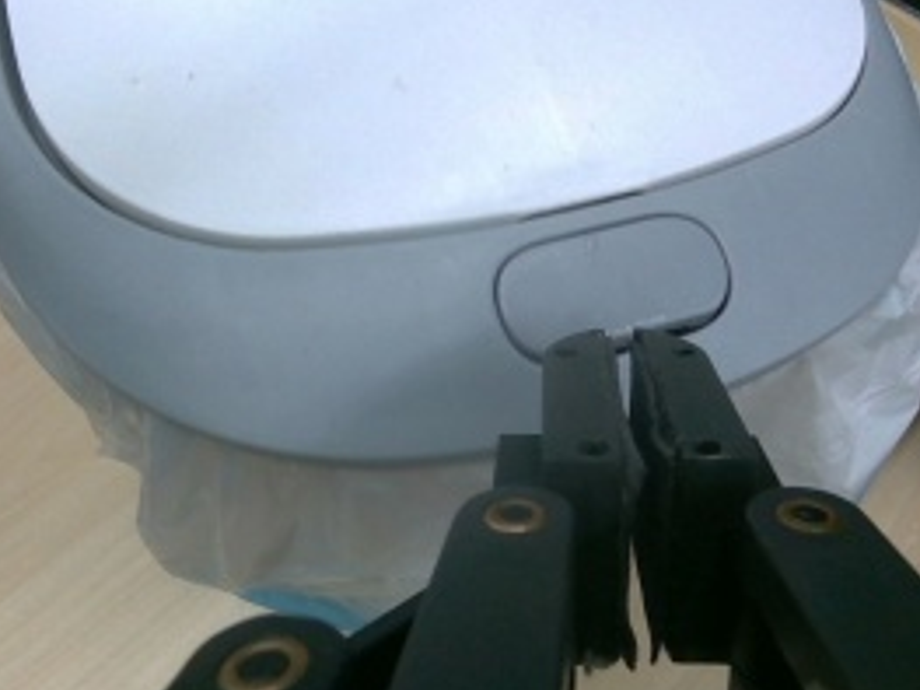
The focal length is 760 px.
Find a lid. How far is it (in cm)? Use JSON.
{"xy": [379, 78], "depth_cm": 13.5}
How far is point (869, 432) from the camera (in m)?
0.17
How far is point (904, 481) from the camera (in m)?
0.40
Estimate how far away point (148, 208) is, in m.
0.12
